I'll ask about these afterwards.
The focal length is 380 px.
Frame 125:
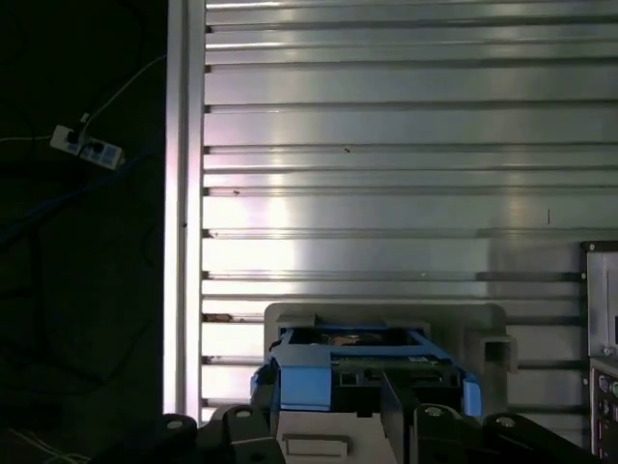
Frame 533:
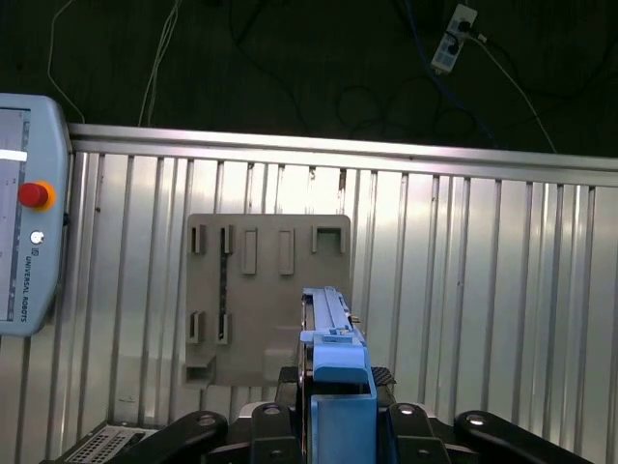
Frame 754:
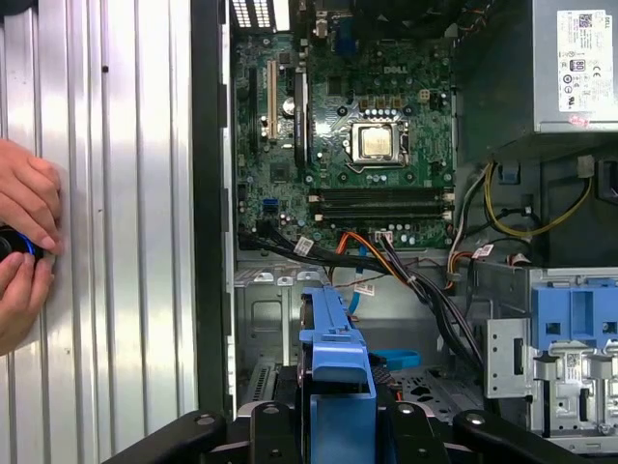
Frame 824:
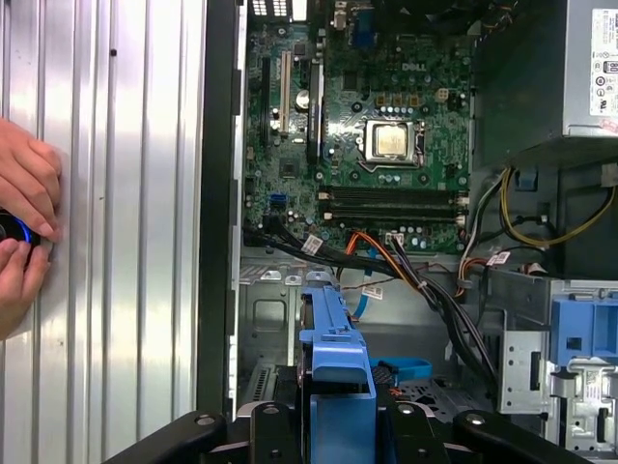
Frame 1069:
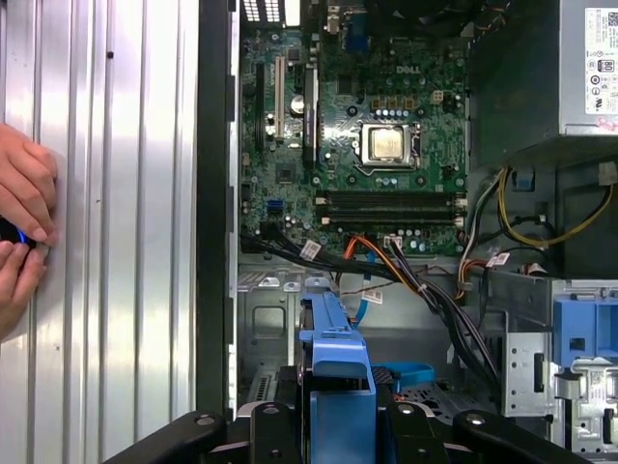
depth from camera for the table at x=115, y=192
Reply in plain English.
Its depth is about 0.43 metres.
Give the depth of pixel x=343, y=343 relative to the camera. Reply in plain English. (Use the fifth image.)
Looks like 0.13 metres.
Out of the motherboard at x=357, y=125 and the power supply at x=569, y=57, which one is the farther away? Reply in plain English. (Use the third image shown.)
That would be the motherboard.
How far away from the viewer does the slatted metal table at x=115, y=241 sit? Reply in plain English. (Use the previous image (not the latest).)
That's 0.43 metres.
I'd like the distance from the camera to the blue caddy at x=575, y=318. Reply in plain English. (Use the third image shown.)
Depth: 0.29 metres.
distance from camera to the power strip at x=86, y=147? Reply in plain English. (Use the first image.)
The power strip at x=86, y=147 sits about 1.21 metres away.
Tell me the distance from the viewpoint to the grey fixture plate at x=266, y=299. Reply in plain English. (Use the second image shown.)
0.48 metres, roughly.
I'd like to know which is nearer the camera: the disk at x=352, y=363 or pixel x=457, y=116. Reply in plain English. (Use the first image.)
the disk at x=352, y=363
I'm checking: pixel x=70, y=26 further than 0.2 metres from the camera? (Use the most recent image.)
yes
